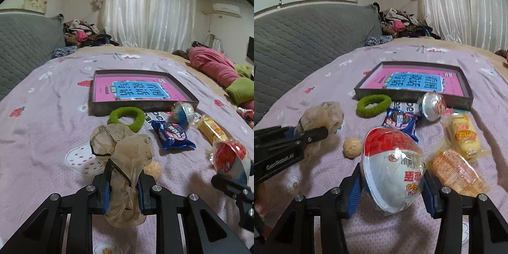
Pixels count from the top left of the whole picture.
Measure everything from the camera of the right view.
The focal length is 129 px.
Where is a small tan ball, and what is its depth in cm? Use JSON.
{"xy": [352, 147], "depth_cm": 19.5}
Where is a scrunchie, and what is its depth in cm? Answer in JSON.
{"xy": [323, 117], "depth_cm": 16.4}
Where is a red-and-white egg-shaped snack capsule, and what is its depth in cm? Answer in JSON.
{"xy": [392, 166], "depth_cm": 8.2}
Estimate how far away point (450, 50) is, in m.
0.685
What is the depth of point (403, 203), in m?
0.083
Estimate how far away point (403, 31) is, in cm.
139.7
